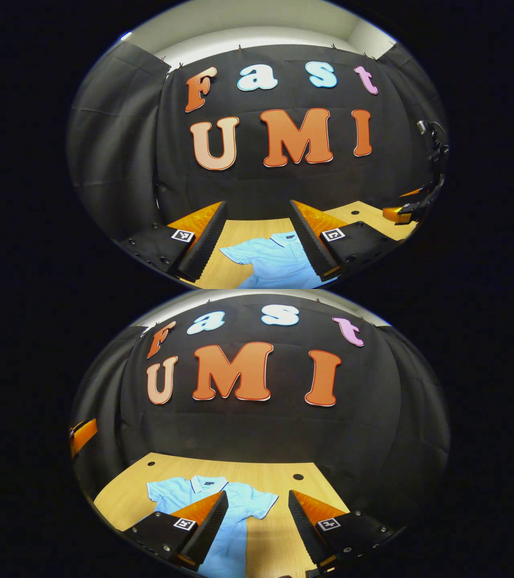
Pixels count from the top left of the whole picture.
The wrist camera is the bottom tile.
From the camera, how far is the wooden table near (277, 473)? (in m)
0.559m
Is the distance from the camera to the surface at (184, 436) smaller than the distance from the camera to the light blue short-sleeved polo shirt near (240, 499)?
no
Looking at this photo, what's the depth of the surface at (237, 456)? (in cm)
65.2cm
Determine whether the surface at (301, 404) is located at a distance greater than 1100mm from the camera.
no
